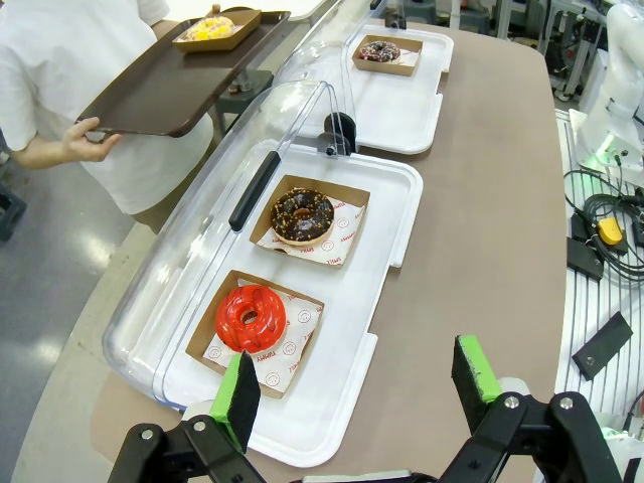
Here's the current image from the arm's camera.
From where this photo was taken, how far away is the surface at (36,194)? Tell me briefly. Close to 1.98 meters.
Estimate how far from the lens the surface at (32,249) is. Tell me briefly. About 1.75 meters.
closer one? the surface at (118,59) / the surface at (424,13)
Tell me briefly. The surface at (118,59), I think.
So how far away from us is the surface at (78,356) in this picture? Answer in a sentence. Its depth is about 1.36 meters.
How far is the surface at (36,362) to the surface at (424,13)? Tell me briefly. Approximately 3.04 meters.
